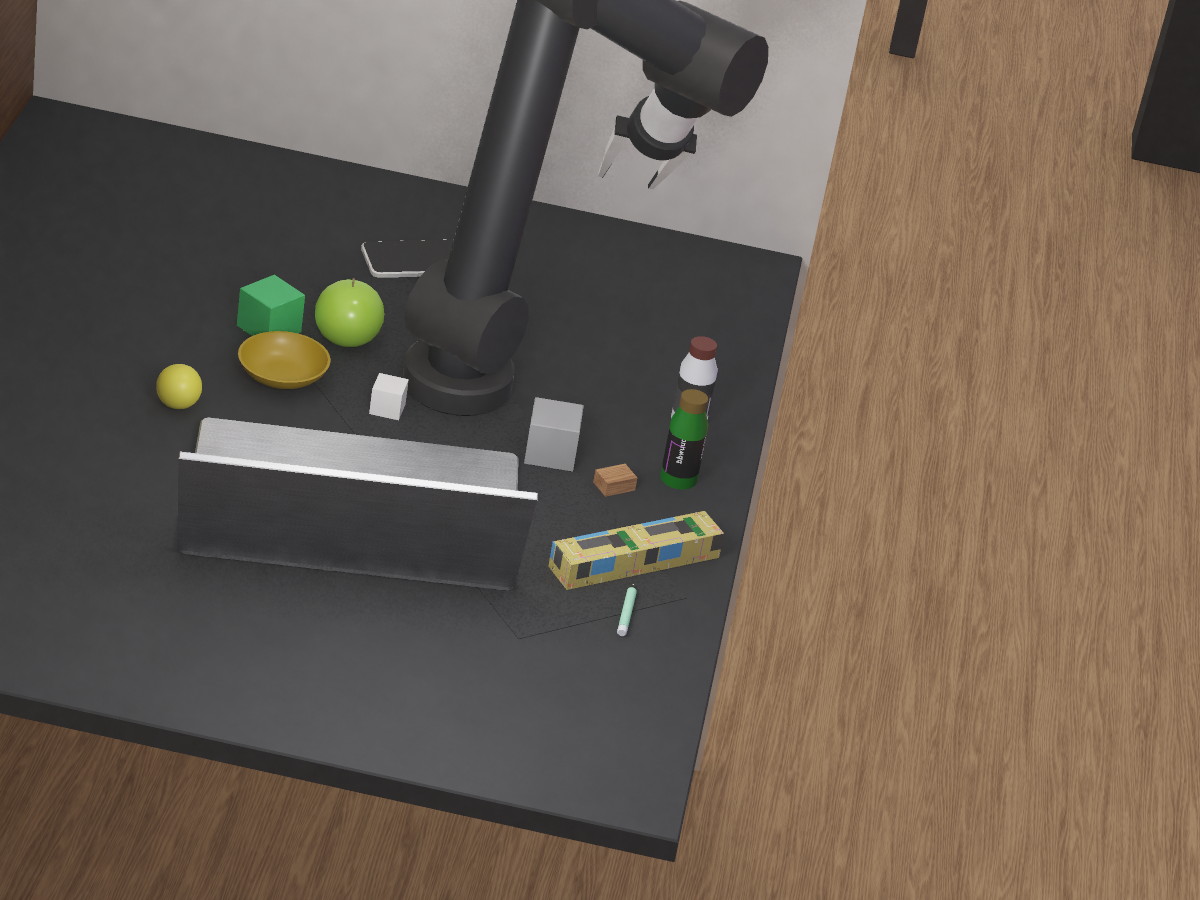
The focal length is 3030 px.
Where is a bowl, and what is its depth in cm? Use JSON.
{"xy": [284, 359], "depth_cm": 349.0}
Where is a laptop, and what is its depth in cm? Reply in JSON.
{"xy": [353, 504], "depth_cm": 303.8}
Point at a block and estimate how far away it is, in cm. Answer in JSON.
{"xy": [388, 396], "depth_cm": 341.5}
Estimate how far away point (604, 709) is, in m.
3.065
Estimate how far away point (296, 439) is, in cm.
335.0
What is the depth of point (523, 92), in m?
3.299
